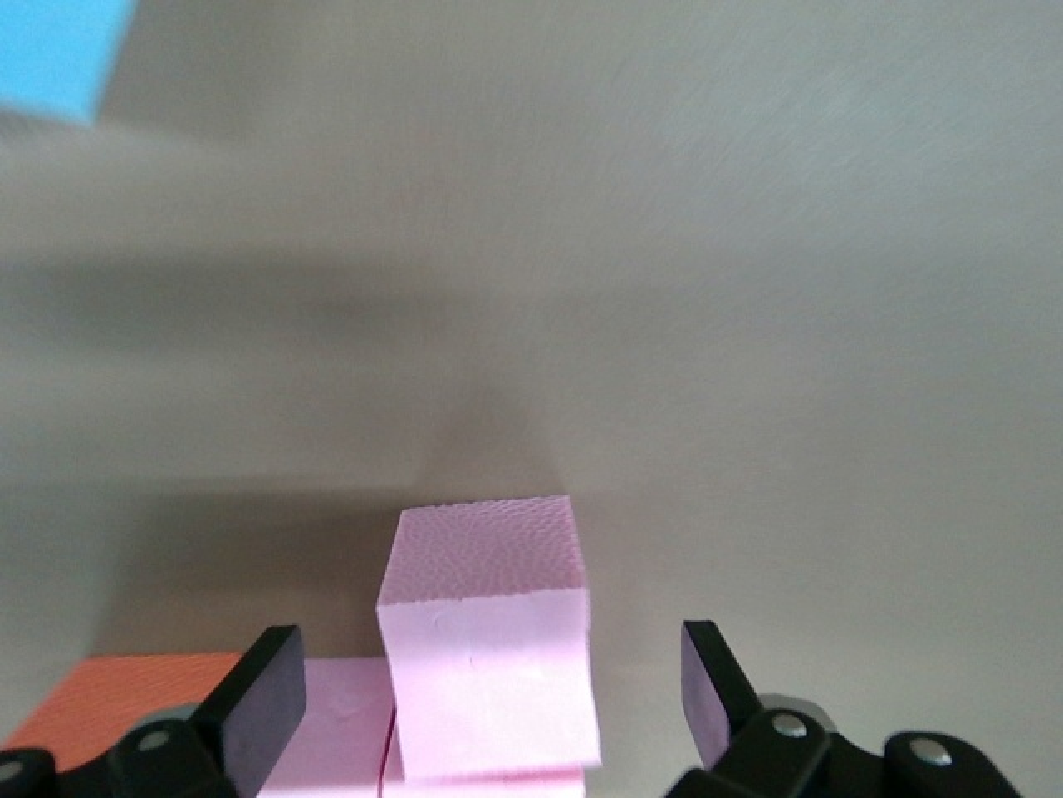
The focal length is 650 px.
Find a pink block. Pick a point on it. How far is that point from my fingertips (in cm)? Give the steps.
Where the fingertips would meet: at (493, 635), depth: about 16.4 cm
Pink block: at (485, 605), depth: about 17.0 cm
Ahead = object depth - fingertip depth = 17.0 - 16.4 = 0.6 cm
Right of the fingertips: about -0.2 cm
Down from the fingertips: about -0.6 cm
Distance = sqrt(ahead^2 + right^2 + down^2) = sqrt(0.6^2 + (-0.2)^2 + (-0.6)^2) = 0.9 cm
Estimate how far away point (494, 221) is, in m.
0.203
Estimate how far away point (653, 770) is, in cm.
27.4
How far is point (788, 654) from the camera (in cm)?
26.0
